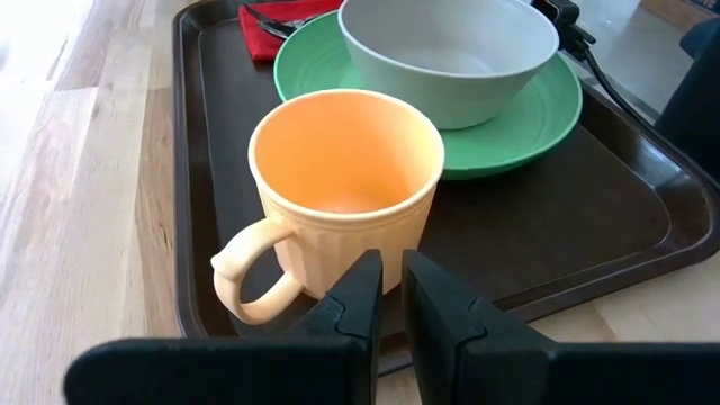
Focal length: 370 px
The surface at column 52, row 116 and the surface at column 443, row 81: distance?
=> 0.336 m
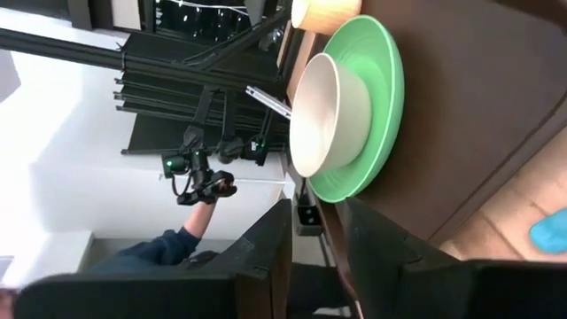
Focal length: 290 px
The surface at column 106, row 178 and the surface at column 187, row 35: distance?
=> 2.104 m
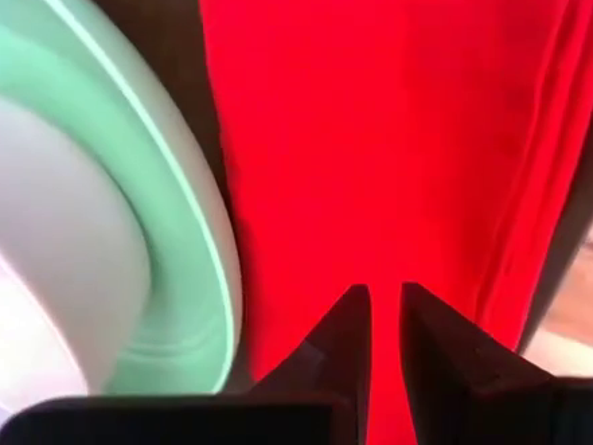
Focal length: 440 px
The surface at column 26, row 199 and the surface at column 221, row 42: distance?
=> 0.082 m
